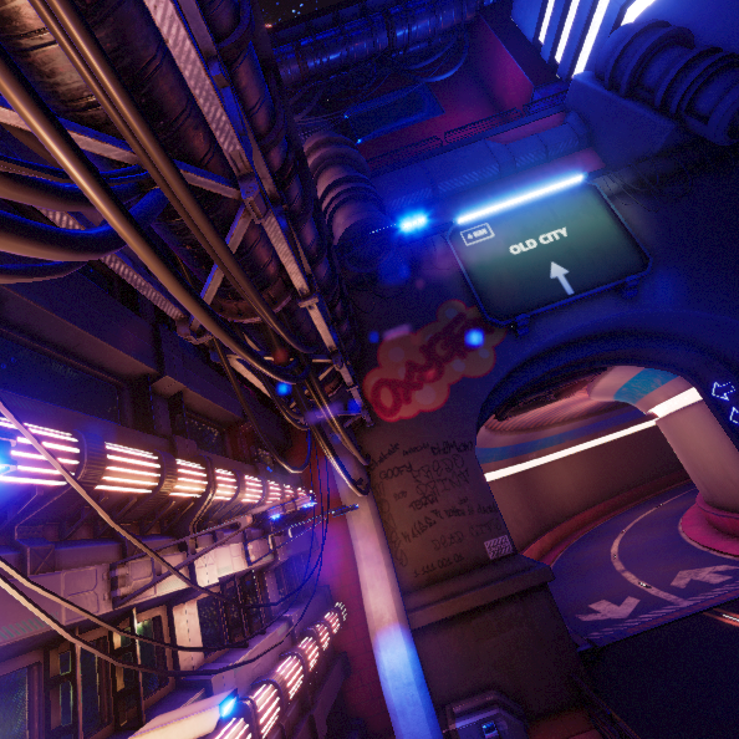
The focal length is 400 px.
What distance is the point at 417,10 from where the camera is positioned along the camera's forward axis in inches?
1316

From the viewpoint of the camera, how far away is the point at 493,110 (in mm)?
36511

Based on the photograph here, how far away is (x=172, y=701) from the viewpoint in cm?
668

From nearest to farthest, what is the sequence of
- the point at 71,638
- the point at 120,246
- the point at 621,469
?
the point at 71,638, the point at 120,246, the point at 621,469

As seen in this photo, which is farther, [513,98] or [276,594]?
[513,98]

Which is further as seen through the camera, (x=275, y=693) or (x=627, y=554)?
(x=627, y=554)

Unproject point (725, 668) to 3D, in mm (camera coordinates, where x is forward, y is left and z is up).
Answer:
(12382, -10941, -9178)

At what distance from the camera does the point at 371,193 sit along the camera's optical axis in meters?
16.9

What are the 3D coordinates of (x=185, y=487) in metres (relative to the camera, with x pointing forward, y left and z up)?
(7.90, 3.65, -2.33)

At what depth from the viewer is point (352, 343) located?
627 inches

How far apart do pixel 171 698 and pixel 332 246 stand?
11.3 metres

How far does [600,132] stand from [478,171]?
691 cm

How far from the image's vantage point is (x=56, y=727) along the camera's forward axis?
4.92 metres

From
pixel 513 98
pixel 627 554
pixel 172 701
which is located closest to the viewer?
pixel 172 701

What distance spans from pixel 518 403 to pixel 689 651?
40.1ft

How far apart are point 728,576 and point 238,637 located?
2228 centimetres

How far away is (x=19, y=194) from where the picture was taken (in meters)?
2.46

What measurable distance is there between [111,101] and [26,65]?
1156 millimetres

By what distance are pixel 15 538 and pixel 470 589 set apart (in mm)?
13424

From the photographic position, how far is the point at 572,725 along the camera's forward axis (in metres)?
11.9

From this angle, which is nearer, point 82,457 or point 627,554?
point 82,457

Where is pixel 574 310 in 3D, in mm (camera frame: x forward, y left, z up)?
(17802, -9119, 2640)

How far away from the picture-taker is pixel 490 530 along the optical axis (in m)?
15.2
